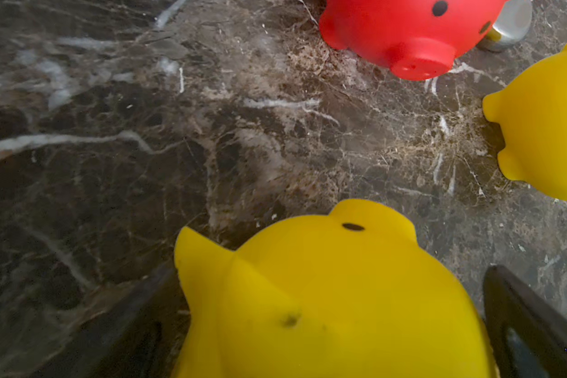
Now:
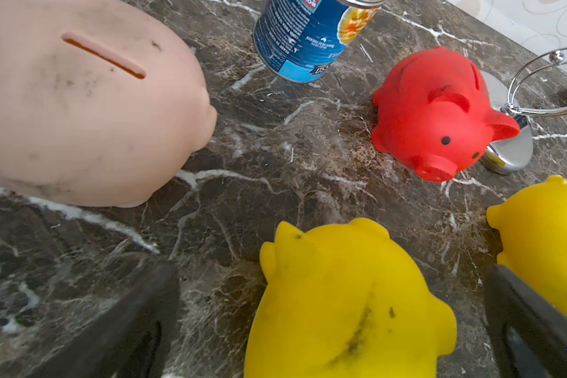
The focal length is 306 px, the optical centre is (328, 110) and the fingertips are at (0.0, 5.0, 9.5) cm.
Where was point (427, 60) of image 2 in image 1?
out of view
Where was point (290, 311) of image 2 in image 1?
out of view
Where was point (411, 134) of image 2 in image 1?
[381, 7]
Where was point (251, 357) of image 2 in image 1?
out of view
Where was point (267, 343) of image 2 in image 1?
out of view
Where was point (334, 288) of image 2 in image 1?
out of view
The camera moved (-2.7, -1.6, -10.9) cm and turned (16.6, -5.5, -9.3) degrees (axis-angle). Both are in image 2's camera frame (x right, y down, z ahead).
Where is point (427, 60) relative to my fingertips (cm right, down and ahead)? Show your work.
In image 1: out of view, so can't triangulate
Depth by eye ≈ 28.0 cm
Right of the camera ≈ 9.0 cm
Down from the camera ≈ -4.3 cm
From the fingertips = (right, down, depth) - fingertips = (9.0, -4.3, 28.0) - (0.0, 5.0, 9.5) = (9.0, -9.3, 18.5) cm
Between the fingers? no
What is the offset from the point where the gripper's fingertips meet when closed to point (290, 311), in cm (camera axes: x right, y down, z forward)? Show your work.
In image 1: out of view, so can't triangulate
Depth by eye ≈ 14.6 cm
Right of the camera ≈ -1.8 cm
Down from the camera ≈ 9.0 cm
From the fingertips = (right, down, depth) - fingertips = (-1.8, 9.0, 14.6) - (0.0, 5.0, 9.5) = (-1.8, 4.0, 5.1) cm
Between the fingers? no
